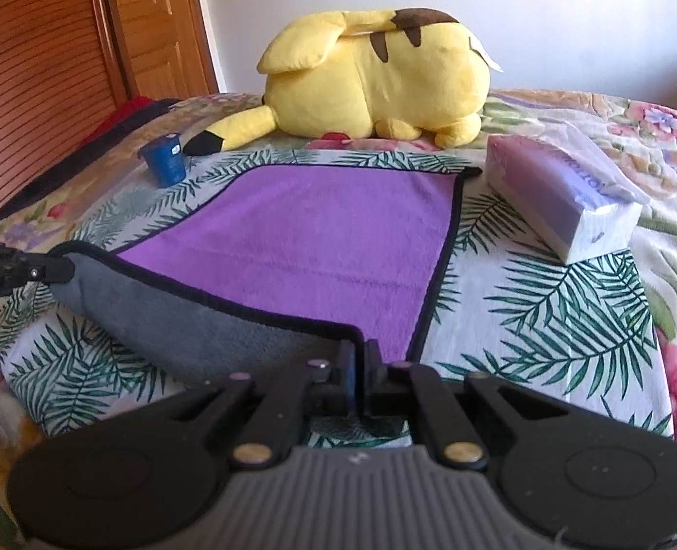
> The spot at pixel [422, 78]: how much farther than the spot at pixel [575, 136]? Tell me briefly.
Close to 19.0 cm.
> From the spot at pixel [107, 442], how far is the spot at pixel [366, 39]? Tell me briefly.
roughly 58.8 cm
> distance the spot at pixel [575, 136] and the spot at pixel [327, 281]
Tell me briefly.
Roughly 25.9 cm.
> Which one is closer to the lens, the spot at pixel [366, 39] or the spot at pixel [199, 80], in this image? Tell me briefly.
The spot at pixel [366, 39], by the look of it.
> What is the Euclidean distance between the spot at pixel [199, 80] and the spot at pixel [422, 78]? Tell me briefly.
Roughly 157.1 cm.
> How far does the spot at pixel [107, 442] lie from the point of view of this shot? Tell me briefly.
That's 5.4 cm.
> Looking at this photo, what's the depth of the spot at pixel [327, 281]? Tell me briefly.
About 26.9 cm.
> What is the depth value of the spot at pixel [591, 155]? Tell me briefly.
It's 24.4 cm away.
